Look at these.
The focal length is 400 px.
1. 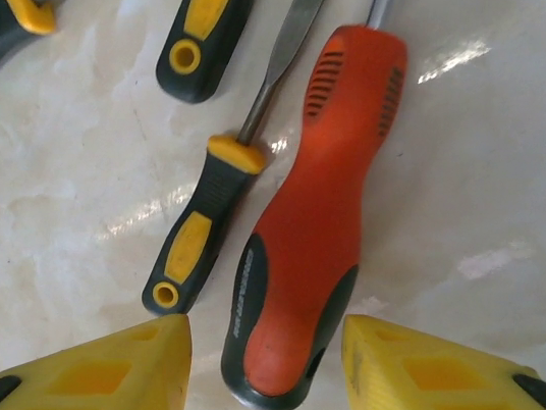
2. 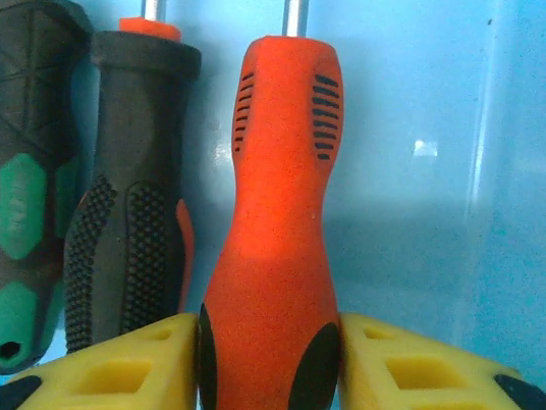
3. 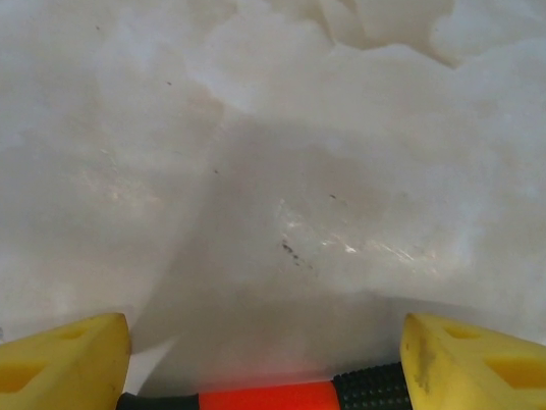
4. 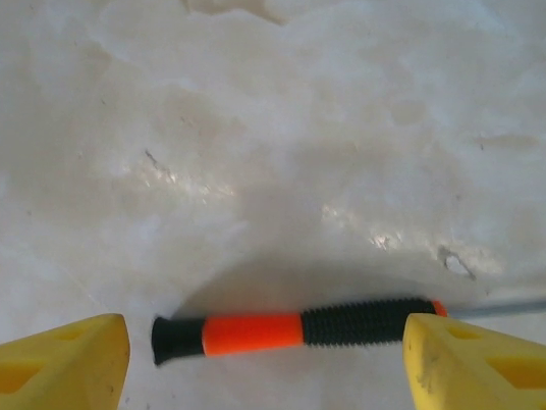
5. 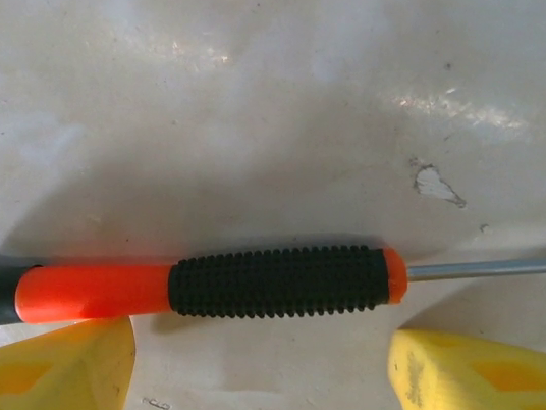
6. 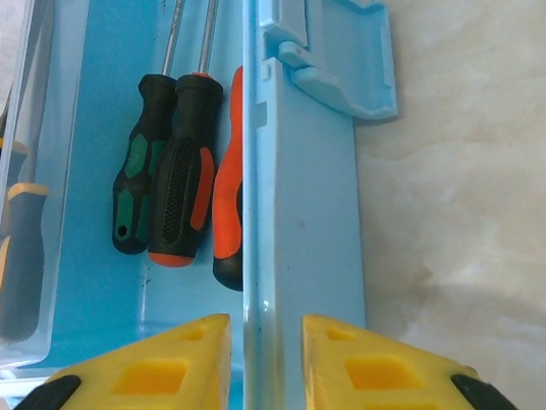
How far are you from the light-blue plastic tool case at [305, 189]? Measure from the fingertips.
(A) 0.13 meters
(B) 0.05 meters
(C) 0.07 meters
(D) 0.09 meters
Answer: B
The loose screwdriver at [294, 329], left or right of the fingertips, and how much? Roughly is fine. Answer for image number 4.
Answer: Right by 0.01 meters
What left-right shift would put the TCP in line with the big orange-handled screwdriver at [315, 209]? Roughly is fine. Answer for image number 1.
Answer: Right by 0.01 meters
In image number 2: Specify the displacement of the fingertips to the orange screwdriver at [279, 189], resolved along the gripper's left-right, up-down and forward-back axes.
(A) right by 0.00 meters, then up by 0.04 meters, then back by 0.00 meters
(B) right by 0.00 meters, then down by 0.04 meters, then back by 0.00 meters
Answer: A
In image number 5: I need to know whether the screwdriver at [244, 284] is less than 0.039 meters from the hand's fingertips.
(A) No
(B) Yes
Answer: B
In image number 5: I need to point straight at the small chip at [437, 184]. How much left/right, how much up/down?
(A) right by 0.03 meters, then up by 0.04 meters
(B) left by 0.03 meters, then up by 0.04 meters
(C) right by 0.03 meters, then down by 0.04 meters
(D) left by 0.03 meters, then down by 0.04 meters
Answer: A
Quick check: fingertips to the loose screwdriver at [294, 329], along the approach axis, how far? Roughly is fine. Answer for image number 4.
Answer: 0.03 meters
